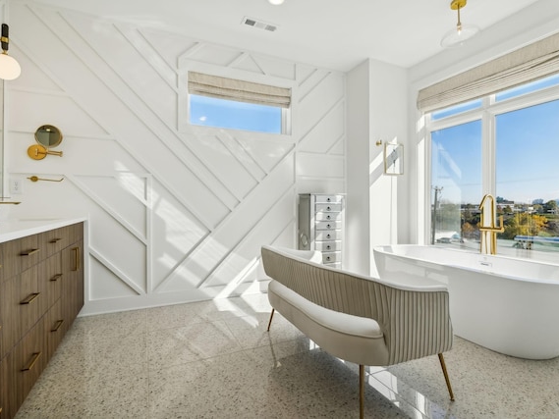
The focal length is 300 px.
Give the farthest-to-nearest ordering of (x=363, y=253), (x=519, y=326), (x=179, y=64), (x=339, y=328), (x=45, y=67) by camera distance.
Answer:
1. (x=363, y=253)
2. (x=179, y=64)
3. (x=45, y=67)
4. (x=519, y=326)
5. (x=339, y=328)

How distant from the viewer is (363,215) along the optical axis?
393cm

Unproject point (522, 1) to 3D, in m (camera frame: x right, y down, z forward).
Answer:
(2.21, -1.90, 2.69)

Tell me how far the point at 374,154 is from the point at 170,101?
254cm

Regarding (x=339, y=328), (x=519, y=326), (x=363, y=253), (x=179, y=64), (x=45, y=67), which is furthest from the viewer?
(x=363, y=253)

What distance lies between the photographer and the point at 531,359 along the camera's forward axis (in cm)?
206

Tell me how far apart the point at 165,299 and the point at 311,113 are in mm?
2919

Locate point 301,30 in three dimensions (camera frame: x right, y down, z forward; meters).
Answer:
(0.24, -1.93, 3.25)

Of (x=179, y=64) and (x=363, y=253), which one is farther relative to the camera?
(x=363, y=253)

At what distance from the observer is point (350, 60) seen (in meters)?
3.90

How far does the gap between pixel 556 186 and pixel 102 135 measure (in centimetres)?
435

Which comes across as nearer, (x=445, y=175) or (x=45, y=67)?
(x=45, y=67)

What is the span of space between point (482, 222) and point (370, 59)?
2.39 metres

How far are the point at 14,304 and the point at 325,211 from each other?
2970mm

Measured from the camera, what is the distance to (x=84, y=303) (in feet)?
9.75

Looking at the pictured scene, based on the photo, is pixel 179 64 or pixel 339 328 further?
pixel 179 64

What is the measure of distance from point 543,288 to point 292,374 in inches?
68.6

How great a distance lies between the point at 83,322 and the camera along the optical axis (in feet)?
9.19

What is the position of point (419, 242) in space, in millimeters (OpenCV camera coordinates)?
(1867, 444, 3946)

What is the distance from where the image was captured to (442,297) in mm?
1491

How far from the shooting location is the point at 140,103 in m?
3.18

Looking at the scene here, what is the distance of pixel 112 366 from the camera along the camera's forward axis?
2041mm

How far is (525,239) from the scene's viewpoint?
2954 millimetres
